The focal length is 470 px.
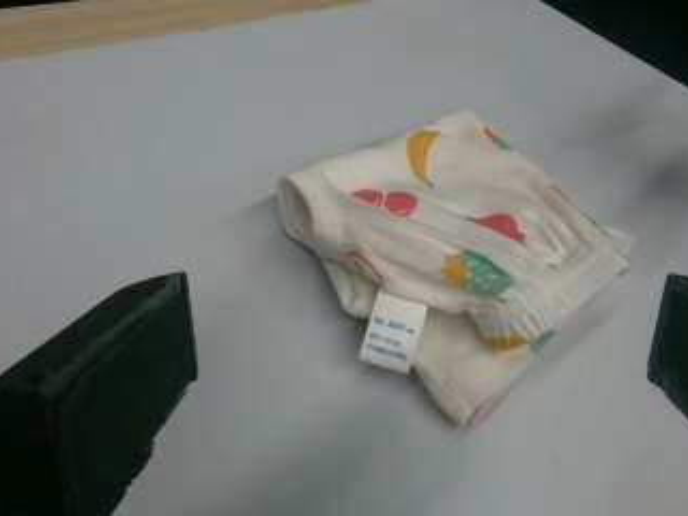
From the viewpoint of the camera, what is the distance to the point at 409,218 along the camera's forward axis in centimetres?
19.9

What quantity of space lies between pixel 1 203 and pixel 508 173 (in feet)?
0.820

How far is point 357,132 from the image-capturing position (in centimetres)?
28.9

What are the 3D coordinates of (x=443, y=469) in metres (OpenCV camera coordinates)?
(0.036, 0.077, 0.166)

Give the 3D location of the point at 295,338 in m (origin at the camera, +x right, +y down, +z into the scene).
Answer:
(-0.019, 0.032, 0.190)

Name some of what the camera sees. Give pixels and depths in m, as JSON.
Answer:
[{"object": "label", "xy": [392, 332], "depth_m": 0.180}]

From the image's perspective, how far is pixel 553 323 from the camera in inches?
7.20

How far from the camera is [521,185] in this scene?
0.259 m

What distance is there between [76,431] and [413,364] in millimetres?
140

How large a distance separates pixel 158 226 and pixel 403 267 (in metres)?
0.112

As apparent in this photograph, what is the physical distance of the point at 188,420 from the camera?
16.4cm

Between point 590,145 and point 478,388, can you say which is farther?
point 590,145

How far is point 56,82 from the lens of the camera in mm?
265

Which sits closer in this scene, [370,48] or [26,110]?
[26,110]

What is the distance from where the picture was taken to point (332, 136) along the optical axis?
281 mm

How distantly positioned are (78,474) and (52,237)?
17.2 centimetres

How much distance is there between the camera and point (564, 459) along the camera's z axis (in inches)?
6.92

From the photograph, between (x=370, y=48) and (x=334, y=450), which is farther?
(x=370, y=48)
